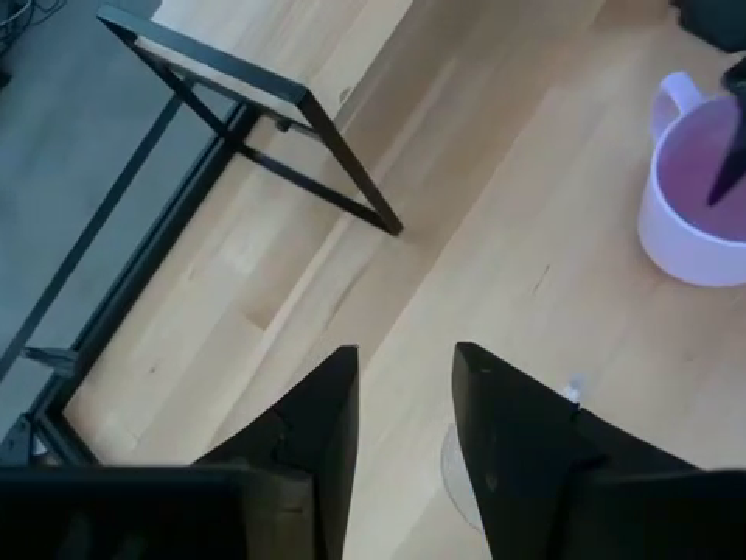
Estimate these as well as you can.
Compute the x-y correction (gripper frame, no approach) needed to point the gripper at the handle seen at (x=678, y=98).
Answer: Go 17.2 centimetres right and 5.8 centimetres up.
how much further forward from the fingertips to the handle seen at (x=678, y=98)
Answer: About 20.0 centimetres, forward only.
